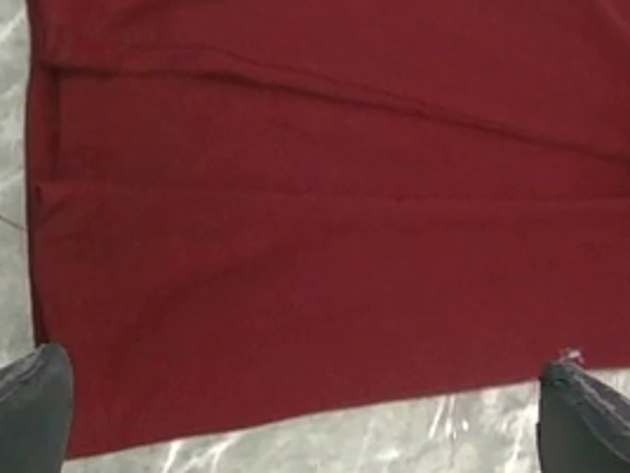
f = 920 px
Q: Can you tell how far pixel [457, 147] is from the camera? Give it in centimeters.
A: The camera is 46.4 centimeters from pixel [457, 147].
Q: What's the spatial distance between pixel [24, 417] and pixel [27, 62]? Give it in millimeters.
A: I'd say 253 millimeters.
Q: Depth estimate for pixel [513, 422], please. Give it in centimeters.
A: Close to 46.5 centimeters.
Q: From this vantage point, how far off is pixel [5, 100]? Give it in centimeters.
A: The camera is 34.8 centimeters from pixel [5, 100].
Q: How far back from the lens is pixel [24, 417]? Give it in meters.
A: Maybe 0.129 meters.
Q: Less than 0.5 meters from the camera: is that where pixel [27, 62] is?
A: Yes.
